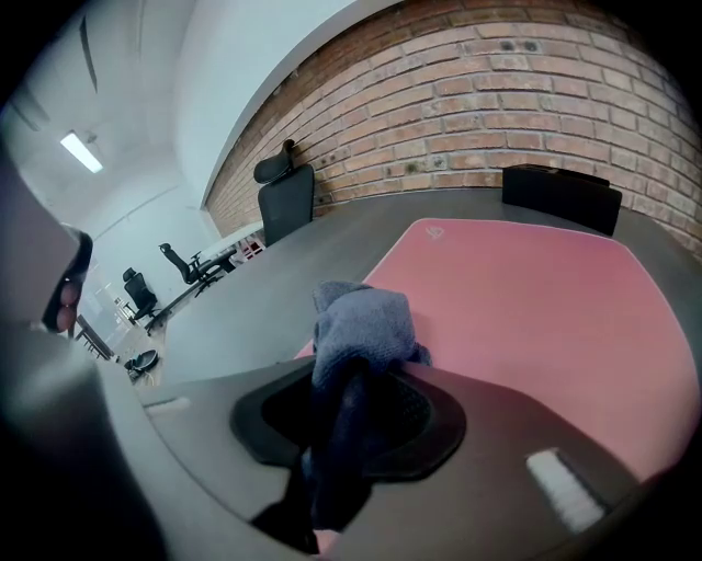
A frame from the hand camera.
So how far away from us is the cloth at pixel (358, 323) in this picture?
Approx. 9.5 centimetres

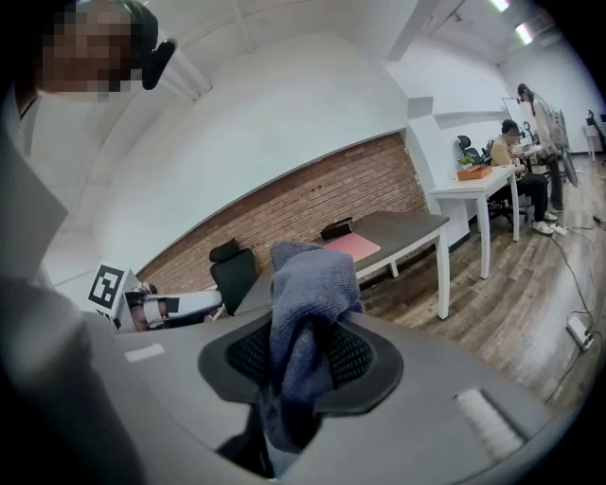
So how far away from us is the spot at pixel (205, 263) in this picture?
Approx. 145.8 centimetres

